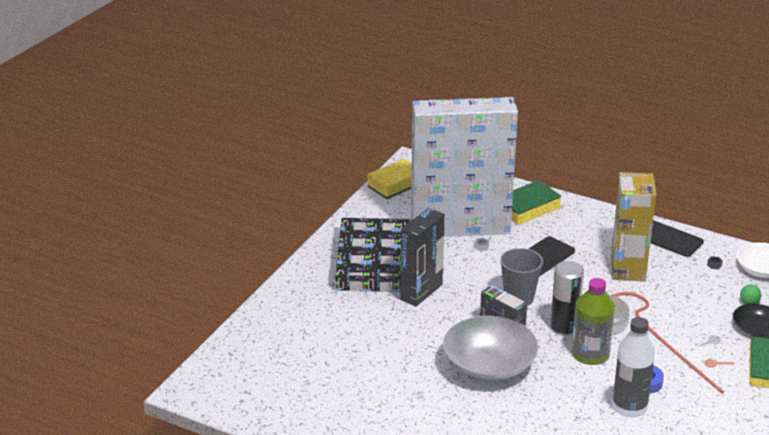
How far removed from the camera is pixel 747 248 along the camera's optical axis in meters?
3.056

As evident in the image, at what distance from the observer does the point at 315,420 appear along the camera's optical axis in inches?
104.73

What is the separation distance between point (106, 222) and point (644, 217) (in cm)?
184.3

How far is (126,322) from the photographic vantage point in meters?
3.907

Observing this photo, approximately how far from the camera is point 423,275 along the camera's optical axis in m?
2.908

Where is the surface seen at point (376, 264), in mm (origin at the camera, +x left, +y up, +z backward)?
(15, -89, -2978)

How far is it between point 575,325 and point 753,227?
5.412 feet

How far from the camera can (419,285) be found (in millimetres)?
2910

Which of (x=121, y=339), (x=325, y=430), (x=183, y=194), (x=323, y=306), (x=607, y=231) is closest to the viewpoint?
(x=325, y=430)

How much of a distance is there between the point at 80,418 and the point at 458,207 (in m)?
1.103

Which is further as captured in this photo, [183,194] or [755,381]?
[183,194]

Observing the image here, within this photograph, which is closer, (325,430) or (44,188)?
(325,430)

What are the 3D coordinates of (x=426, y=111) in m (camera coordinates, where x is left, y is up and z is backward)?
(-0.080, 0.200, -2.973)

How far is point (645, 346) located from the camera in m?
2.601

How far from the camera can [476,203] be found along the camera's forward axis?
10.122ft

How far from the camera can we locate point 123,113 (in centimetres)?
477.6

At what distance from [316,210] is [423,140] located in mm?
1370

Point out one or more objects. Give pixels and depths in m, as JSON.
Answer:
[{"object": "sponge", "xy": [533, 201], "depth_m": 3.176}, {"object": "box", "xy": [633, 227], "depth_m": 2.933}]
